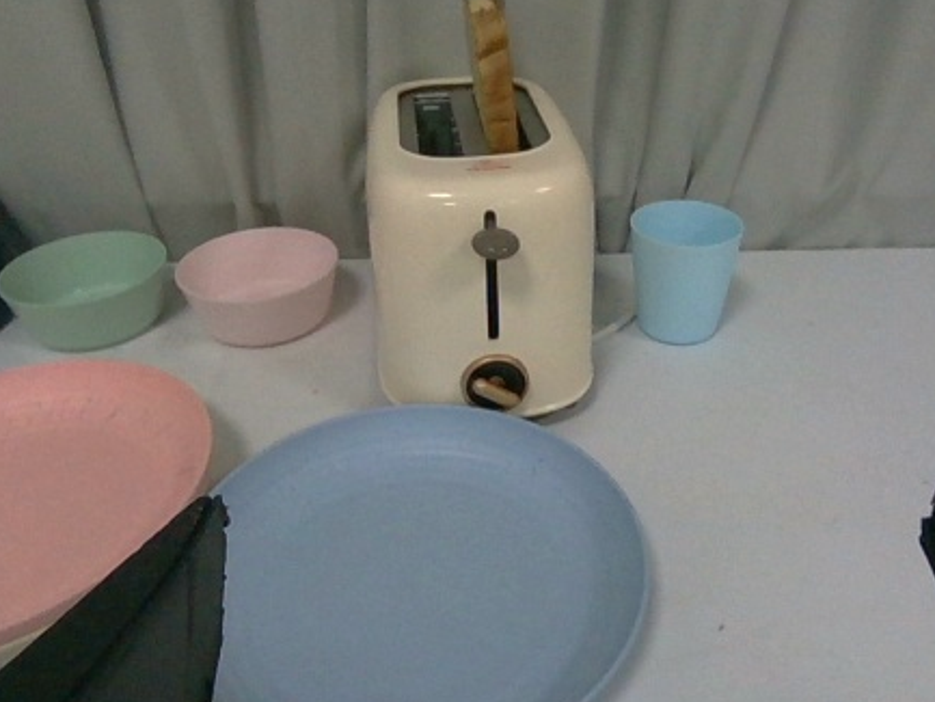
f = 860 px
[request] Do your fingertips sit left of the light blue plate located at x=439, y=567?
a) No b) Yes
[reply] a
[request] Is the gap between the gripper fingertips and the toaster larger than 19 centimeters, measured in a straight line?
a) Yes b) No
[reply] a
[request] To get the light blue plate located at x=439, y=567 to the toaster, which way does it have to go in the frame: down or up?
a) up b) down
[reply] a
